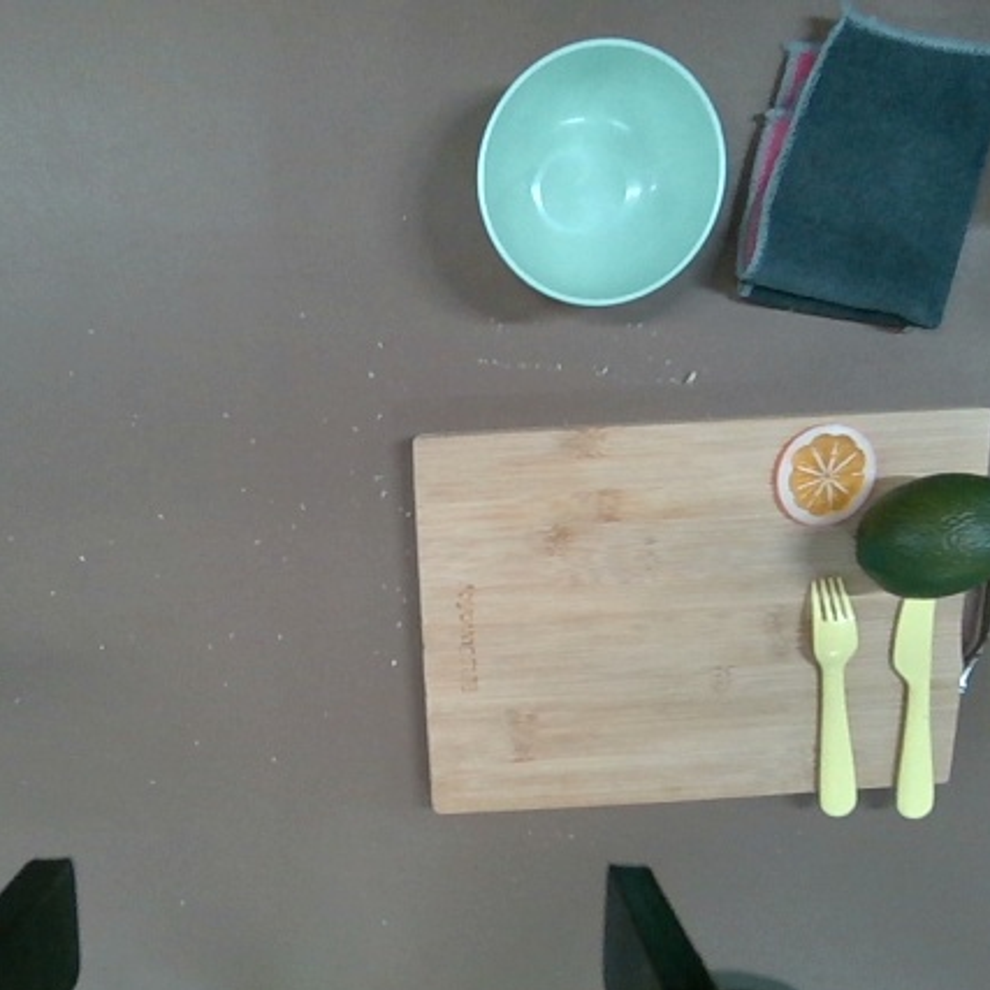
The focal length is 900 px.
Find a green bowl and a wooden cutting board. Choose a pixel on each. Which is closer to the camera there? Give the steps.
Green bowl: at (601, 172), depth ≈ 46.4 cm
Wooden cutting board: at (617, 573), depth ≈ 52.1 cm
Depths: 46.4 < 52.1
Closer: green bowl
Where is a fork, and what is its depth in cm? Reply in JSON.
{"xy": [833, 624], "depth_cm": 51.9}
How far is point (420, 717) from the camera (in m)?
0.560
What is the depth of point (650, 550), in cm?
51.7
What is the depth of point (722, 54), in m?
0.462
